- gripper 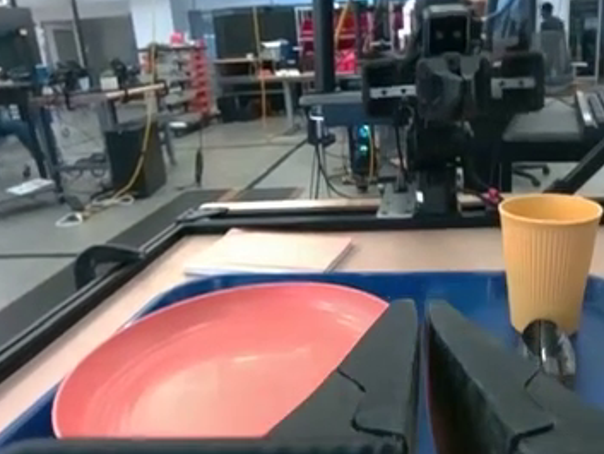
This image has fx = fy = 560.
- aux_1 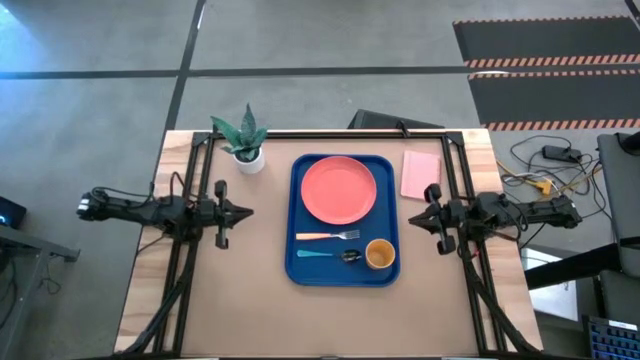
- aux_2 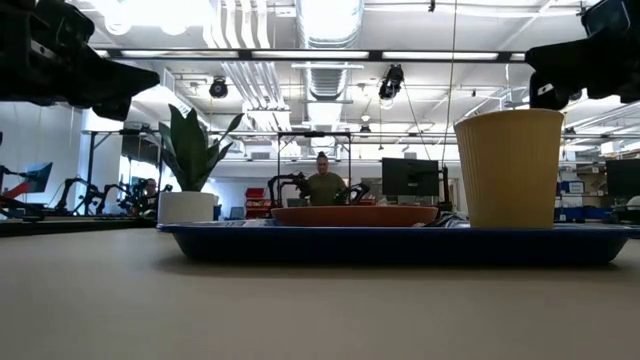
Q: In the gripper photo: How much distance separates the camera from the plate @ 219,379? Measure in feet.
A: 1.4 ft
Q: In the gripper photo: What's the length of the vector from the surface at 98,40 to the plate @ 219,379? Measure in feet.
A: 17.3 ft
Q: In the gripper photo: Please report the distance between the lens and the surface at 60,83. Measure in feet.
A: 15.9 ft
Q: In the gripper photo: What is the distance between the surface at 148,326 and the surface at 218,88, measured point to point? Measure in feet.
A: 16.4 ft
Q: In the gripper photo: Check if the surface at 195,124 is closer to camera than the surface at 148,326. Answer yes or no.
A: no
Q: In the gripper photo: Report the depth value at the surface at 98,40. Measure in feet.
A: 16.8 ft
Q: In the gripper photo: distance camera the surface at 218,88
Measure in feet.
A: 17.2 ft
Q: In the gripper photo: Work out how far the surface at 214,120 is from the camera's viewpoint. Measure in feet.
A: 17.9 ft
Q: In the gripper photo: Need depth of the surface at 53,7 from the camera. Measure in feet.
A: 16.8 ft
